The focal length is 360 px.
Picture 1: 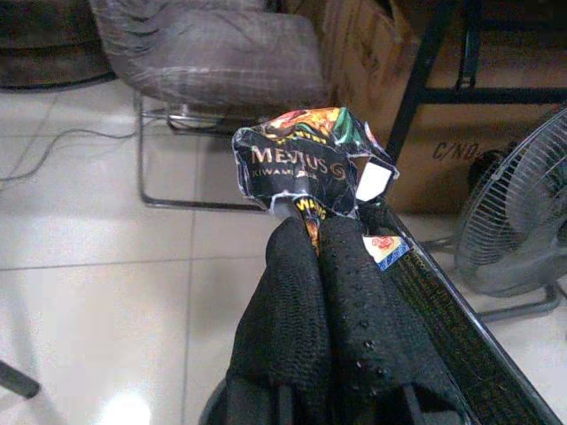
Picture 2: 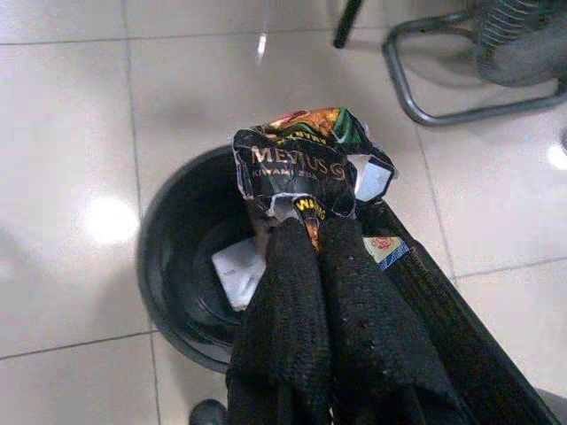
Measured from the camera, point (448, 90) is 78.3 centimeters away.
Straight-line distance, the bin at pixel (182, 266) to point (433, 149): 55.5 centimeters.
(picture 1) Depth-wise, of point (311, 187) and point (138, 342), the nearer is point (311, 187).
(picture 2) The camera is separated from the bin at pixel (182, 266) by 53.4 centimeters.
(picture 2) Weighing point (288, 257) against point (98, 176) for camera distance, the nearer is point (288, 257).
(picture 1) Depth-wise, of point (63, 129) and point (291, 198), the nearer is point (291, 198).
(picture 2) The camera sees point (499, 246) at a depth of 73.2 centimeters.
